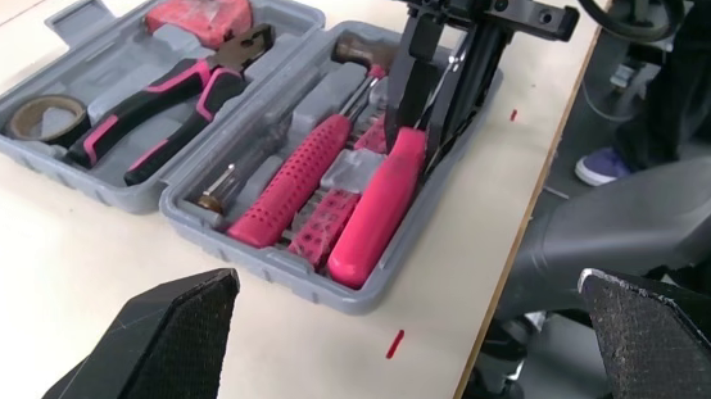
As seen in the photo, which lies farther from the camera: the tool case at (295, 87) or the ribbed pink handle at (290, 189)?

tool case

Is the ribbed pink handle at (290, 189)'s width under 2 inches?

yes

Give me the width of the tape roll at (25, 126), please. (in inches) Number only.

1.6

